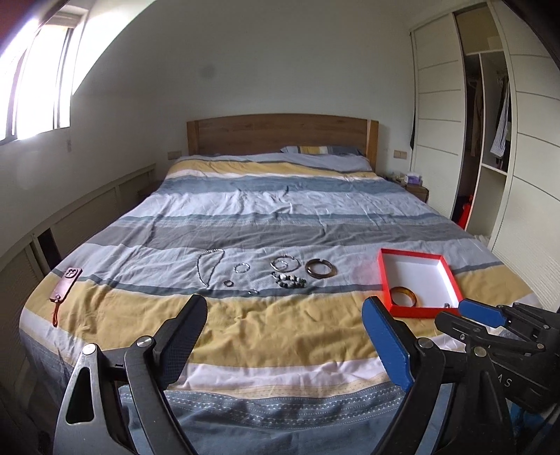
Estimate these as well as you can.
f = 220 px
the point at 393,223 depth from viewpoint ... 79.9 cm
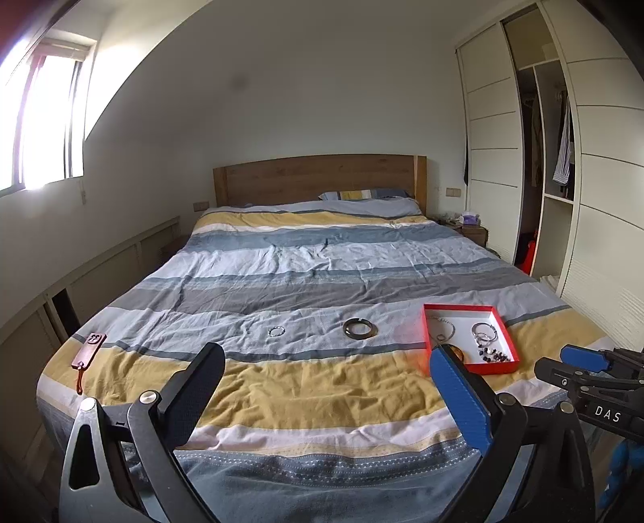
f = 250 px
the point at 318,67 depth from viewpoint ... 162.6 cm
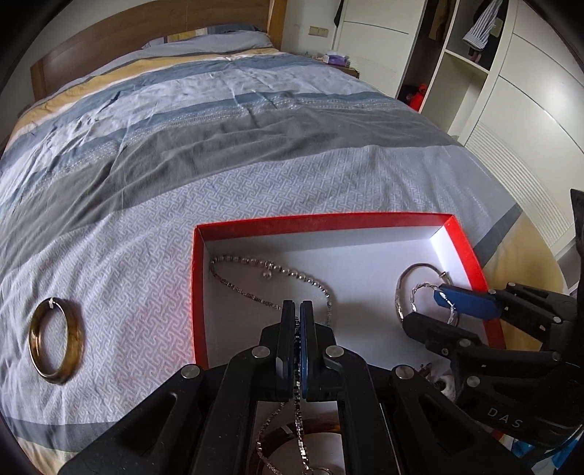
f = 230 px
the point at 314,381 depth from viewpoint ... 6.8 cm
